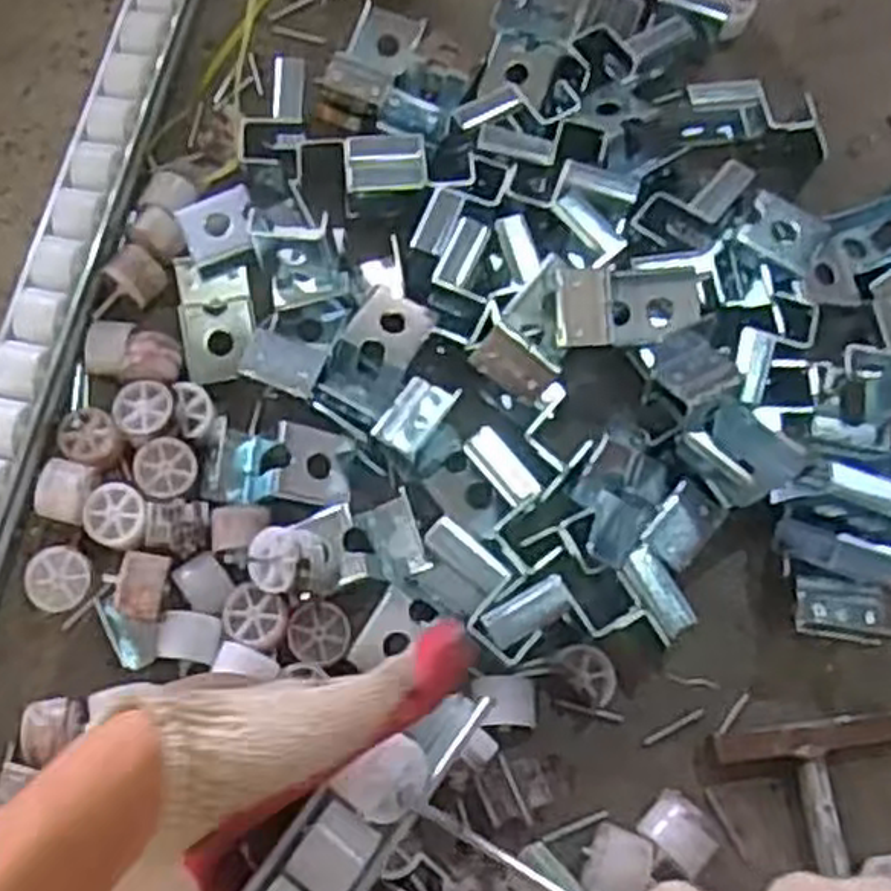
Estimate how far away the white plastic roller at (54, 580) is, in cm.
57.7
